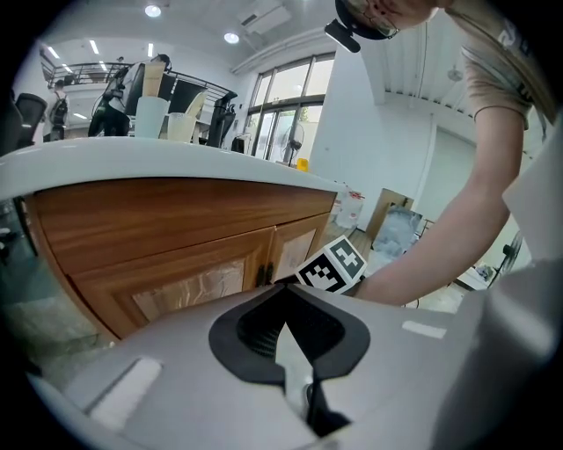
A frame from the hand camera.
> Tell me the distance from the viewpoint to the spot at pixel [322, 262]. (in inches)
6.9 in
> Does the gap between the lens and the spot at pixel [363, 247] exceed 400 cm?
Nope
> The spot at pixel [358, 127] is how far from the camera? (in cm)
206.0 cm
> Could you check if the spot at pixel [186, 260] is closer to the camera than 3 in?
Nope
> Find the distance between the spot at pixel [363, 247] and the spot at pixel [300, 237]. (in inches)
66.6 in
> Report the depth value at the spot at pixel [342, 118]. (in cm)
219.6 cm
